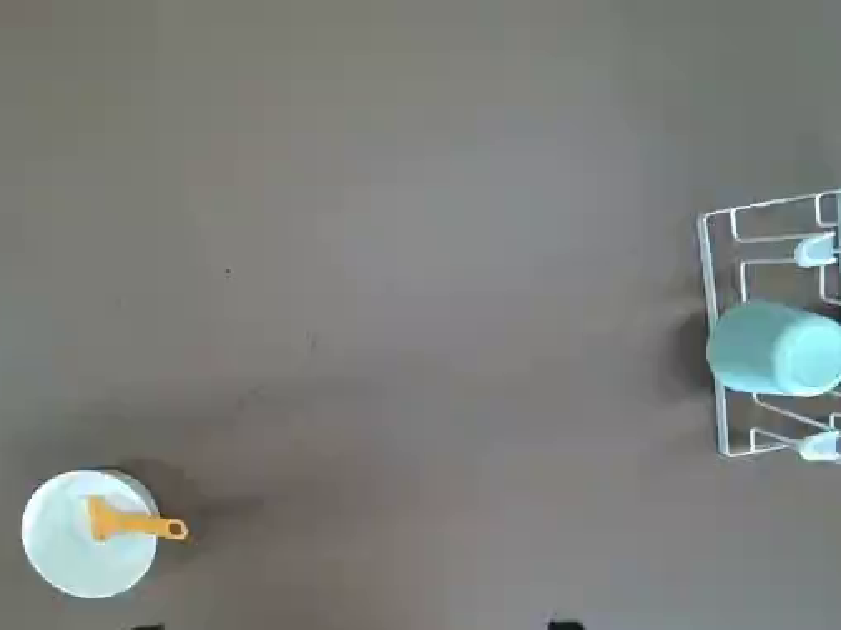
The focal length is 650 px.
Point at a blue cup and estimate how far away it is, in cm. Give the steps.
Position in the image: (768, 348)
Opposite edges: (775, 394), (784, 305)
Size in pixels = √((784 - 775)² + (394 - 305)²) = 89 px
Physical size ≈ 7.0 cm
Distance = focal length · physical size / size in pixels = 650 · 7.0 / 89 = 51.1 cm
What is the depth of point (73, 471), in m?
0.61
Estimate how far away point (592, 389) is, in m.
0.60
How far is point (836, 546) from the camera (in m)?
0.63
